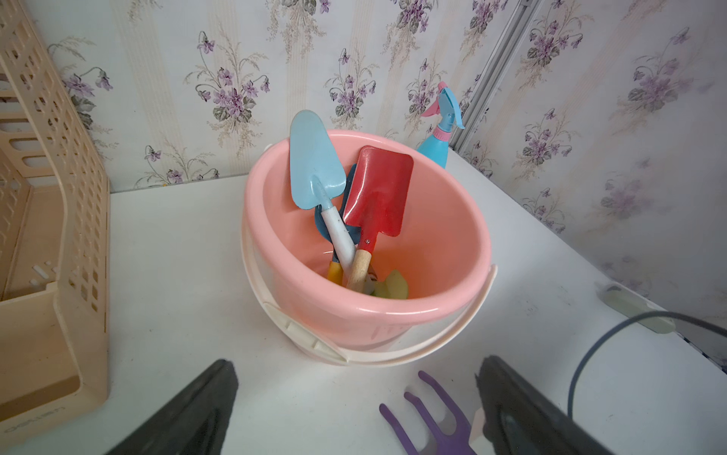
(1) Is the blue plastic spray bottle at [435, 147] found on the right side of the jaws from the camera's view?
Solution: Yes
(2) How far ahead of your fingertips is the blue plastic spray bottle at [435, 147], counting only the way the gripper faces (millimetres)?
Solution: 418 millimetres or so.
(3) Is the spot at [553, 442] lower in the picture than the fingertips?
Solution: Yes.
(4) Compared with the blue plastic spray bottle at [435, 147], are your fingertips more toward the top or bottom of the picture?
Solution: The fingertips are closer to the bottom edge than the blue plastic spray bottle at [435, 147].
